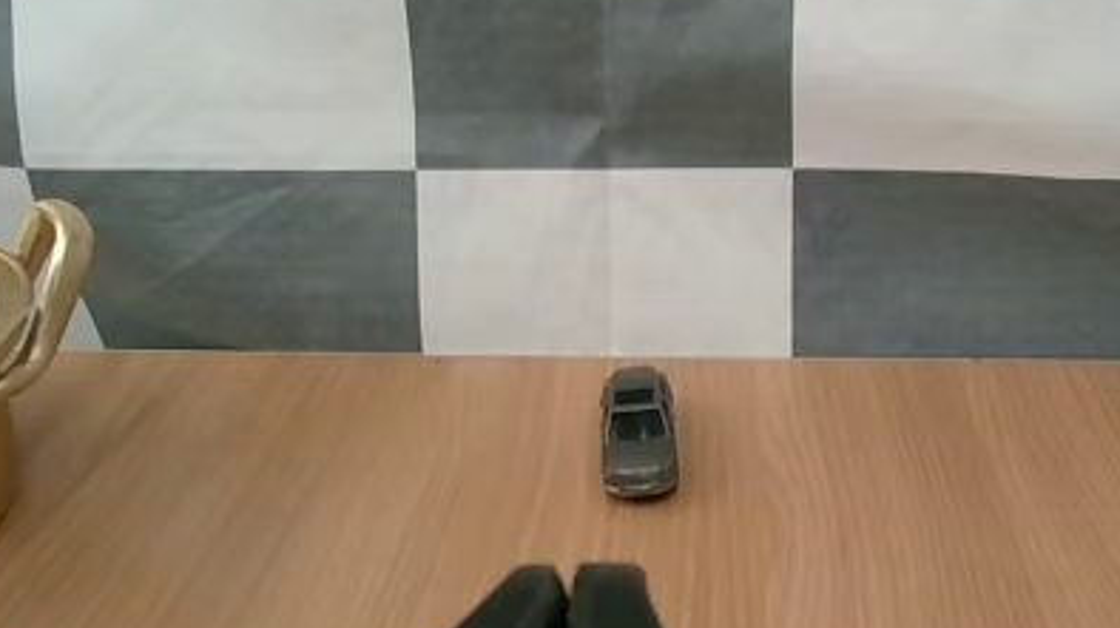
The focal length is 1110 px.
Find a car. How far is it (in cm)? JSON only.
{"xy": [638, 396], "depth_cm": 39.5}
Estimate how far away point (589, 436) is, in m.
0.414
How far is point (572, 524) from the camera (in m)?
0.368
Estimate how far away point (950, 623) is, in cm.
32.6
